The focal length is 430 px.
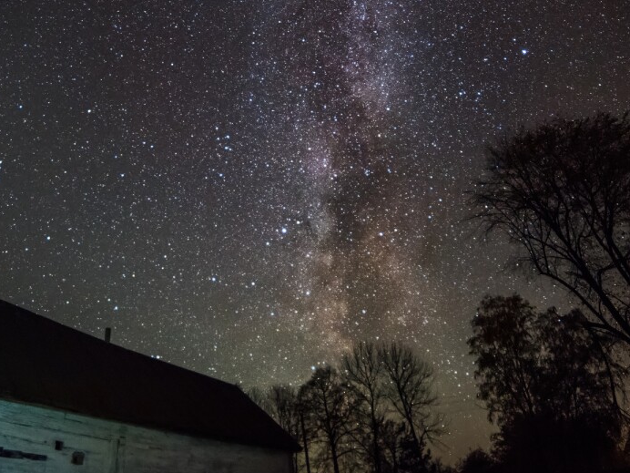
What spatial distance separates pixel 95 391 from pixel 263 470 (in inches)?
302

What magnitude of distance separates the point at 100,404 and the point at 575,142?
52.6ft

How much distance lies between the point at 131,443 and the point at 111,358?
4.69 m

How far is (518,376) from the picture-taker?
26028 millimetres

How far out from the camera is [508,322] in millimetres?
26706

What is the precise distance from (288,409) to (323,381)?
288 inches

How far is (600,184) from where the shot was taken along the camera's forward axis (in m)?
14.3

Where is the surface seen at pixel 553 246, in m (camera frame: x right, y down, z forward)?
(7.57, 0.34, 15.12)

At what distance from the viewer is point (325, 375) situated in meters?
36.0

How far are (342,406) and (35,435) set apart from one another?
28.9 m

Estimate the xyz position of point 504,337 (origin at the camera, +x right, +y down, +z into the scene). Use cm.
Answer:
(1080, 591, 2682)

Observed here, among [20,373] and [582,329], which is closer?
[20,373]

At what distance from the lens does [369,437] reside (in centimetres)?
3334

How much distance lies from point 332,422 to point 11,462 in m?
29.7

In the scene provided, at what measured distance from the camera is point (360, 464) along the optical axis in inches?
1371

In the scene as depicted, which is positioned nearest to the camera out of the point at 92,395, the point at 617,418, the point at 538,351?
the point at 92,395

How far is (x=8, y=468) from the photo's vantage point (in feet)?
27.6

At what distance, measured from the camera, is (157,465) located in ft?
38.1

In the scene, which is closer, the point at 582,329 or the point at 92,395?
the point at 92,395

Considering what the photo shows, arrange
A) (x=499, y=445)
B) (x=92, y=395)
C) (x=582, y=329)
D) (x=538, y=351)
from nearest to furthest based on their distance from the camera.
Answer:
(x=92, y=395) < (x=582, y=329) < (x=538, y=351) < (x=499, y=445)

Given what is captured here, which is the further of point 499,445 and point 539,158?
point 499,445

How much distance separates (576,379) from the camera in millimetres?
16094

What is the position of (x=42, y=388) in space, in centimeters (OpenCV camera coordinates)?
(-659, 367, 960)
